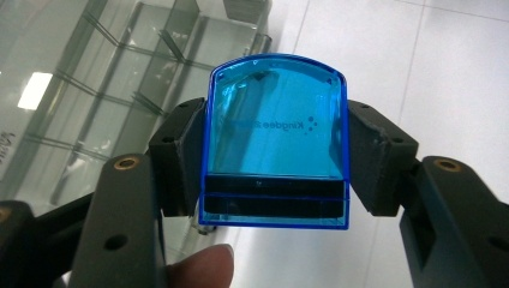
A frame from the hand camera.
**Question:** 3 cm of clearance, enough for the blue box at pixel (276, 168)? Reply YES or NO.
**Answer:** NO.

